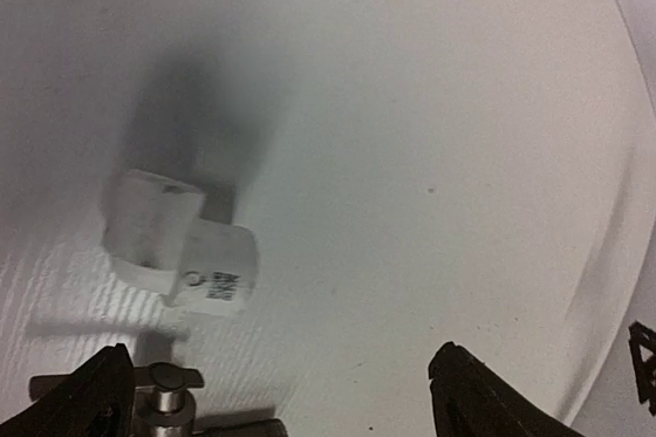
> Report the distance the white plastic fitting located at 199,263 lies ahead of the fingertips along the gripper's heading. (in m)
0.05
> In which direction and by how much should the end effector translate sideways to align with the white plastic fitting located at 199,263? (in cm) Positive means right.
-3
